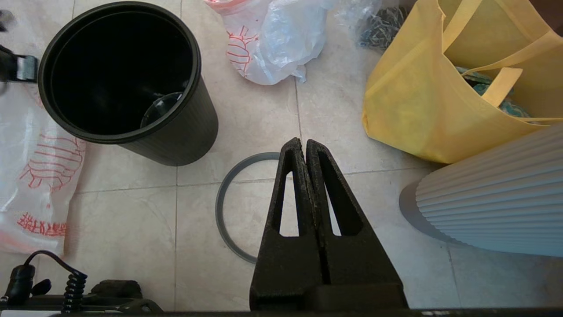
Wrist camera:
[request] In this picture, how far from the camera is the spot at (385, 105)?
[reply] 60.1 cm.
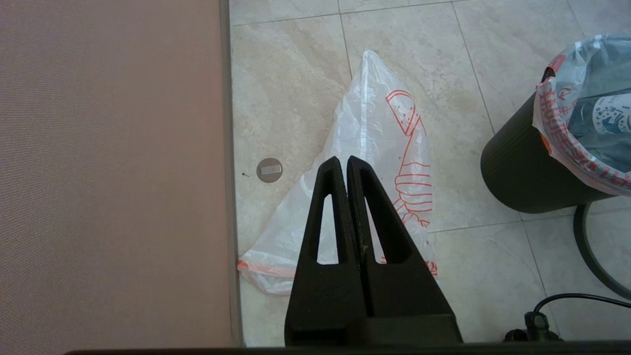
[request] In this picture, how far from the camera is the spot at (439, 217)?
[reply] 68.2 cm.
